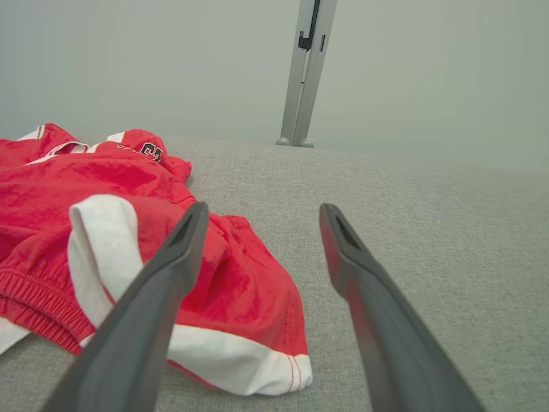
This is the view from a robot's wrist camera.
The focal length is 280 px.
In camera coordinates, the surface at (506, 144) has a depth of 860 mm.
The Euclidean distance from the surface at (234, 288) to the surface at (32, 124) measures 850 mm.
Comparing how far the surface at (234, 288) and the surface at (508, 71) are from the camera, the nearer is the surface at (234, 288).
